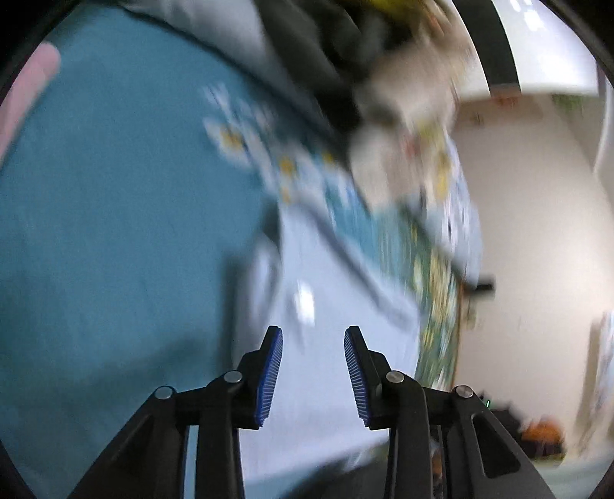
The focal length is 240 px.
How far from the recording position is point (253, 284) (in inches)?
6.25

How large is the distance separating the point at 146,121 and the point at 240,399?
0.549 feet

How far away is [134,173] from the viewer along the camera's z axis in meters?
0.104

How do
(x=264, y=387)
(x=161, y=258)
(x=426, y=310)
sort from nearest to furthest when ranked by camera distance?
1. (x=264, y=387)
2. (x=161, y=258)
3. (x=426, y=310)

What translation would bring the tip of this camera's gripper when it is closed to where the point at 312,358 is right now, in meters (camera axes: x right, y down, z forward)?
(0.003, 0.044, 0.065)

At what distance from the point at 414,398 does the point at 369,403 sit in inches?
0.59

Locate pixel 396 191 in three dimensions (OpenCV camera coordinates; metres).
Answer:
(0.136, -0.117, 0.336)

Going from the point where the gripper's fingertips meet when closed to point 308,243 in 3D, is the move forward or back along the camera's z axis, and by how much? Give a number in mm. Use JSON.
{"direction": "forward", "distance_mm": 73}

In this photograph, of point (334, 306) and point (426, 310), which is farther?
point (426, 310)

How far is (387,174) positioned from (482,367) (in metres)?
2.139

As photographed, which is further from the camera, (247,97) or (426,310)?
(426,310)

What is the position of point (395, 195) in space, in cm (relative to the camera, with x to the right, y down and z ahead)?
(13.6, -11.2, 34.1)

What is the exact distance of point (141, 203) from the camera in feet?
0.358

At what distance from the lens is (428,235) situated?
530 mm

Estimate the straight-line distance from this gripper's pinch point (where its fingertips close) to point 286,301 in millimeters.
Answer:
52

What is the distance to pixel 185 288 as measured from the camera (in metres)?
0.129

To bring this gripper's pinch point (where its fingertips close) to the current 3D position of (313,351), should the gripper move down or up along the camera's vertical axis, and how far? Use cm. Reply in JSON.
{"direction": "down", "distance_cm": 3.8}

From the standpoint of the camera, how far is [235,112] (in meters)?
0.163

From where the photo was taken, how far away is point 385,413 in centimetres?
6.3

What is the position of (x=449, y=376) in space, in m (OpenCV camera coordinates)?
(0.597, 0.464, 0.799)

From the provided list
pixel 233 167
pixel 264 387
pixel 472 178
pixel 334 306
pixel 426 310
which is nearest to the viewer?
pixel 264 387

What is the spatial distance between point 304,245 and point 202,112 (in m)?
0.140

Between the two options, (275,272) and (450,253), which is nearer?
(275,272)

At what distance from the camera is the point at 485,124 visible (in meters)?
1.890

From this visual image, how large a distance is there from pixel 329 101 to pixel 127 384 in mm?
292

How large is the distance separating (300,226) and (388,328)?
0.199 meters

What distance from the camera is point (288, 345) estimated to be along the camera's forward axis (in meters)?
0.177
